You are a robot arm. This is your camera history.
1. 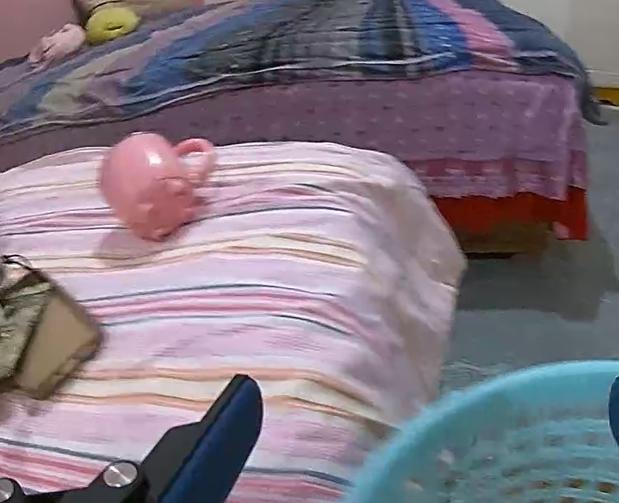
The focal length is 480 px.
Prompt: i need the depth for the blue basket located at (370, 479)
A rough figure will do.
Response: 18 centimetres.

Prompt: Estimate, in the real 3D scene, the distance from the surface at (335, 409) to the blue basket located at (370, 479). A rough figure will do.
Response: 6 centimetres.

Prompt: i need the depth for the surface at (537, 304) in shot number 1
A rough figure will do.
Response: 94 centimetres.

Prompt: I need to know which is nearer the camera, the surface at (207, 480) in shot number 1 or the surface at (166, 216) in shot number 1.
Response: The surface at (207, 480) in shot number 1.

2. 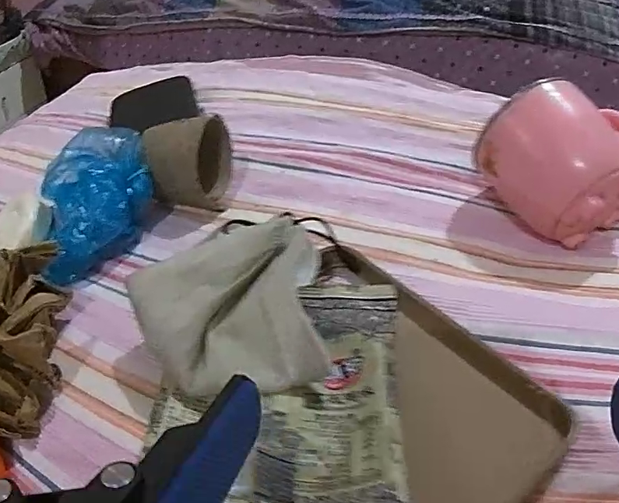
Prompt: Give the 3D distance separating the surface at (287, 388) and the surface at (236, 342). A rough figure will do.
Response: 3 centimetres.

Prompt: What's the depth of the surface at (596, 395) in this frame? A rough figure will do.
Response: 16 centimetres.

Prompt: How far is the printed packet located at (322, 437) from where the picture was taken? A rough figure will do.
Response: 16 centimetres.

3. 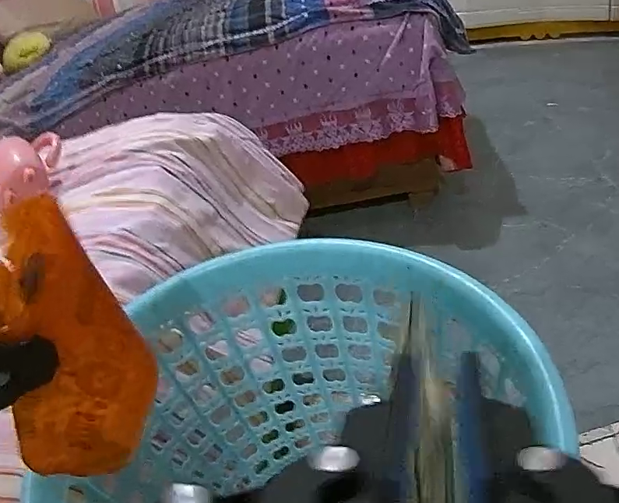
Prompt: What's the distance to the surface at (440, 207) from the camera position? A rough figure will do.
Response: 112 centimetres.

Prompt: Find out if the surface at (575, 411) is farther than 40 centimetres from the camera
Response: Yes.

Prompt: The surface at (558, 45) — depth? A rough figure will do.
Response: 194 centimetres.

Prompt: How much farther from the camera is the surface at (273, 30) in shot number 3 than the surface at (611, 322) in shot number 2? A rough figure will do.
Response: 69 centimetres.

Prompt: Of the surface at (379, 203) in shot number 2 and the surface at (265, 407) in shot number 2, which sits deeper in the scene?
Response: The surface at (379, 203) in shot number 2.

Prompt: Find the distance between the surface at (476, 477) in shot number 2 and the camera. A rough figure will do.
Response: 15 centimetres.

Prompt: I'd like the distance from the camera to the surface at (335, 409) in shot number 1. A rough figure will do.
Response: 24 centimetres.

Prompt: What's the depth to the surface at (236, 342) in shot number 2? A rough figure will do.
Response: 18 centimetres.

